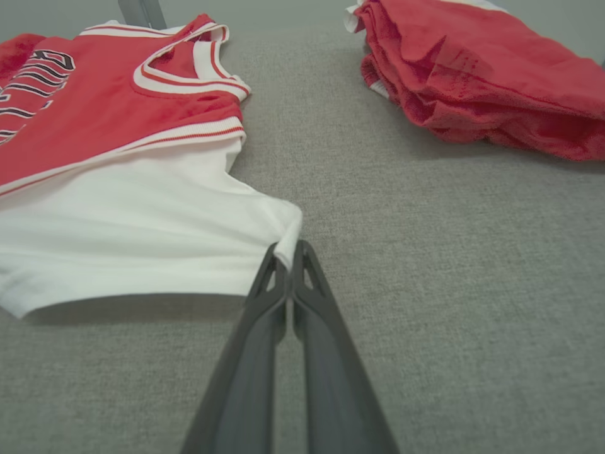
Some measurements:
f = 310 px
Work out how far pixel (x=542, y=155) is from the camera's viewpoint. Use cm.
18.7 centimeters
Of pixel (x=228, y=316) and pixel (x=496, y=68), is the latter farther from the camera?
yes
Find the distance between pixel (x=570, y=299) and the camera. Use cm.
13.6 centimeters
Is the distance from the camera to pixel (x=443, y=362) smaller than the distance from the camera to pixel (x=409, y=154)?
yes
From the camera, how far is pixel (x=557, y=387)? Use cm.
11.7 centimeters
Give the 3D distance separating pixel (x=409, y=154) and pixel (x=542, y=155). Use cm.
7.7 centimeters
